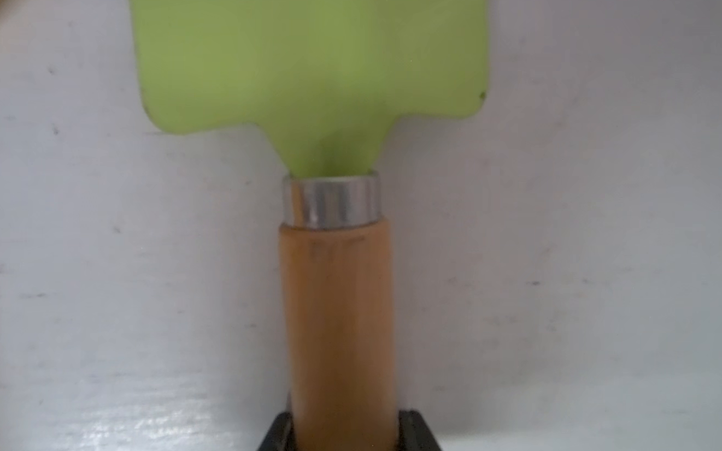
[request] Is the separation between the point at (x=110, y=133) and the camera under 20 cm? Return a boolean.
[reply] True
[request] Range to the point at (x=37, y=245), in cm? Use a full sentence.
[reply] The point at (x=37, y=245) is at a depth of 8 cm.
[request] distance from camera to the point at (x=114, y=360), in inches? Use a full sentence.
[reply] The point at (x=114, y=360) lies at roughly 3 in from the camera.
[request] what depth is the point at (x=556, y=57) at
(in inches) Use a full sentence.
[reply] From where the picture was taken, the point at (x=556, y=57) is about 3 in away.
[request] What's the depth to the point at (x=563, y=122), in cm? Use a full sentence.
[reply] From the viewpoint of this photo, the point at (x=563, y=122) is 9 cm away.
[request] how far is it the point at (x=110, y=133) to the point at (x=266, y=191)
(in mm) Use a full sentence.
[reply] A string stretched from the point at (x=110, y=133) to the point at (x=266, y=191) would measure 34 mm.
